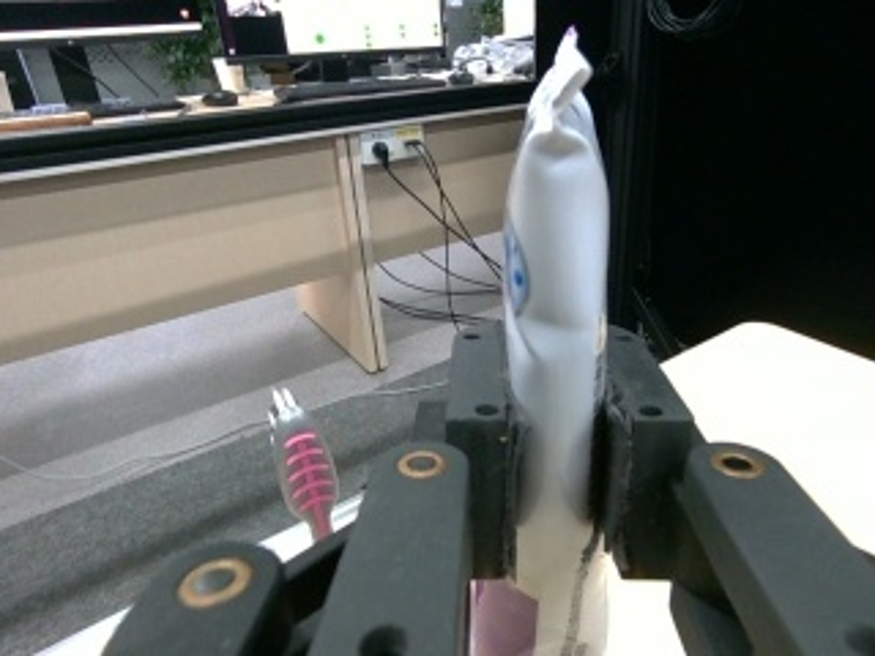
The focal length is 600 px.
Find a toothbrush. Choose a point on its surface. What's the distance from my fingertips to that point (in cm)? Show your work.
Where the fingertips would meet: pixel (544, 367), depth ~ 11.4 cm
Toothbrush: pixel (307, 468), depth ~ 13.6 cm
Ahead = object depth - fingertip depth = 13.6 - 11.4 = 2.2 cm
Right of the fingertips ~ -5.2 cm
Down from the fingertips ~ 2.5 cm
Total distance = sqrt(ahead**2 + right**2 + down**2) = sqrt(2.2**2 + (-5.2)**2 + 2.5**2) = 6.2 cm
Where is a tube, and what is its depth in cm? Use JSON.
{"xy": [556, 258], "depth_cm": 7.5}
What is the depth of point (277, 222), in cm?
141.8
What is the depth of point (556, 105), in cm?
7.1
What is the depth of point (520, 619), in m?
0.089
